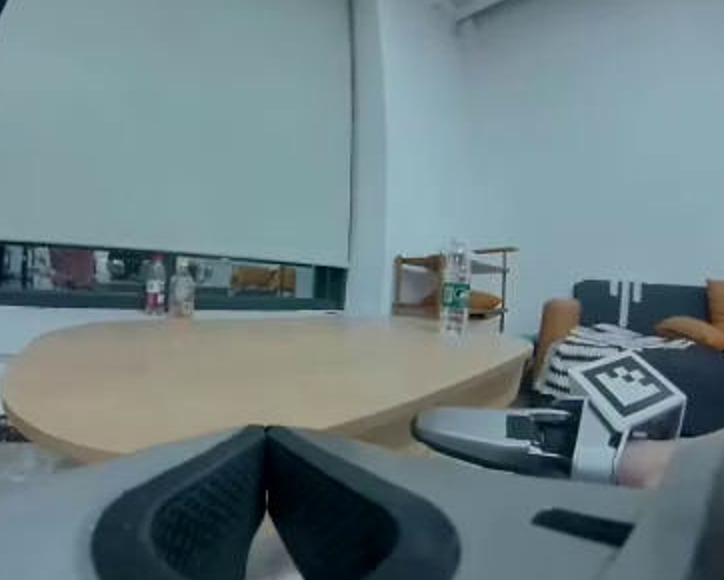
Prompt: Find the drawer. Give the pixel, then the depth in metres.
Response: no drawer in view

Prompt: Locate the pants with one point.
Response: not in frame

Prompt: Where in the image do you see a shelf, and how far from the camera (in metres)?
Response: (489, 297), 1.6 metres

Prompt: Verify: the spot at (217, 41) has smaller depth from the camera than the spot at (405, 291). Yes or no?
Response: yes

Prompt: distance camera the spot at (261, 197)
[metres]
Response: 1.2

